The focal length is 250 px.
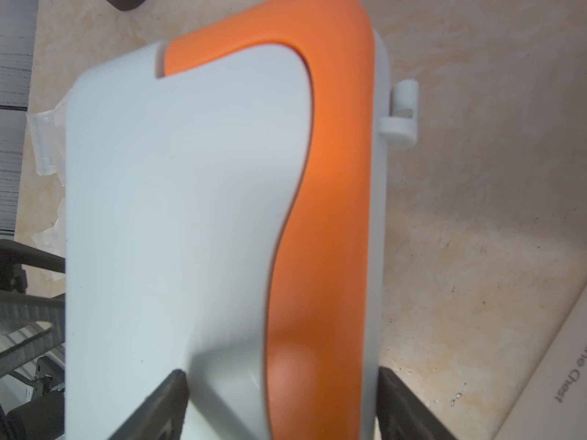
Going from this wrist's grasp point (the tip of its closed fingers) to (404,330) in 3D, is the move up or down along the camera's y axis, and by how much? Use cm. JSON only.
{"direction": "down", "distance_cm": 2.9}

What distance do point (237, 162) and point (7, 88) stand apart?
25.63 inches

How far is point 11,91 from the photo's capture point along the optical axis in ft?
1.447

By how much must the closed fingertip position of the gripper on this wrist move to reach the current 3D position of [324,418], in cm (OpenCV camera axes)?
(1.2, -0.1, -2.3)

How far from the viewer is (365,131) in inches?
2.73

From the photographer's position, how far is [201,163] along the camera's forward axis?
0.085 m

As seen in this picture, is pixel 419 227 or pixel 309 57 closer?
pixel 309 57

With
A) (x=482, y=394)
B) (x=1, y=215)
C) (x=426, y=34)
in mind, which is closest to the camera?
(x=482, y=394)

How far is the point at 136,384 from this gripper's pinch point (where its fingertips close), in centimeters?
6.1

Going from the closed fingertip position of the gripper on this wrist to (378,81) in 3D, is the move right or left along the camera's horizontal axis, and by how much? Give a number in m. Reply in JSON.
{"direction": "right", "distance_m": 0.027}

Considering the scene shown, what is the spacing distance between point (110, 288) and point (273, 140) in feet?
0.298

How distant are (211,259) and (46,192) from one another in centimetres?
50.8

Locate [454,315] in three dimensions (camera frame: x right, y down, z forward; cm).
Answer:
(12.1, 6.8, 18.8)

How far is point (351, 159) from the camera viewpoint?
69mm

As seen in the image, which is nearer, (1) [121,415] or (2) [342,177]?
(2) [342,177]

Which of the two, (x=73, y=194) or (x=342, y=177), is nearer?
(x=342, y=177)

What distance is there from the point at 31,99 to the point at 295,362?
63.2 cm

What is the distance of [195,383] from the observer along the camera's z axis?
8.5cm

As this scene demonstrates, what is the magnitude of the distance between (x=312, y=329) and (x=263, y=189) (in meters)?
0.041

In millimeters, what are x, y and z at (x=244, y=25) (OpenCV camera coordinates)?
(-16, -58, 81)

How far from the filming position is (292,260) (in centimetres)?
7.2

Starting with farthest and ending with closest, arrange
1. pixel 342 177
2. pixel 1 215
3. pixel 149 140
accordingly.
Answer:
pixel 1 215 > pixel 149 140 > pixel 342 177

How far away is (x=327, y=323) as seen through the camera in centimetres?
6.9

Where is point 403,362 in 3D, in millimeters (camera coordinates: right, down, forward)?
(89, 108, 200)

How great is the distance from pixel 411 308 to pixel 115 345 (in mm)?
198

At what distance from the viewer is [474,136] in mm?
187

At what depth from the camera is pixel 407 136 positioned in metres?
0.075
